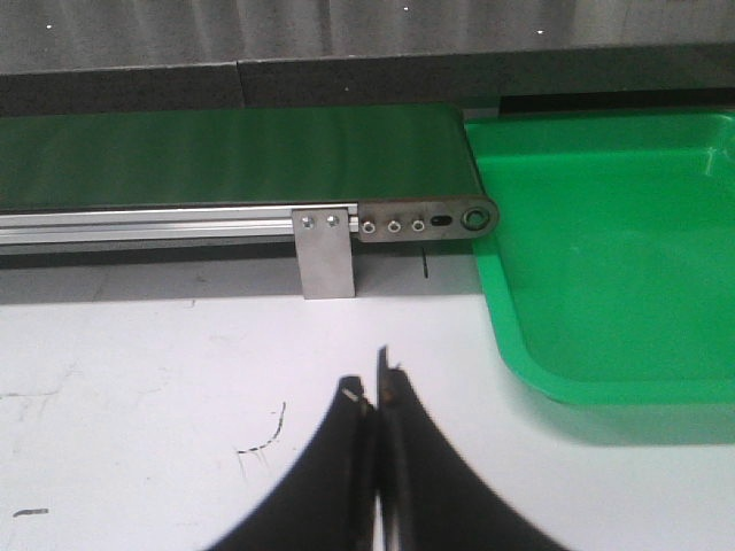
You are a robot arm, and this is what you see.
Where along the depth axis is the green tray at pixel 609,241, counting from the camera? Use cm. About 40.3 cm.
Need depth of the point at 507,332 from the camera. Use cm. About 29.5 cm.
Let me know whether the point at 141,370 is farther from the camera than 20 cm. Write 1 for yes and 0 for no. 1
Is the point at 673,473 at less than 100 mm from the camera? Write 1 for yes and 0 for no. 0
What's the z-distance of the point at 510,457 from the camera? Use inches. About 10.6 in.
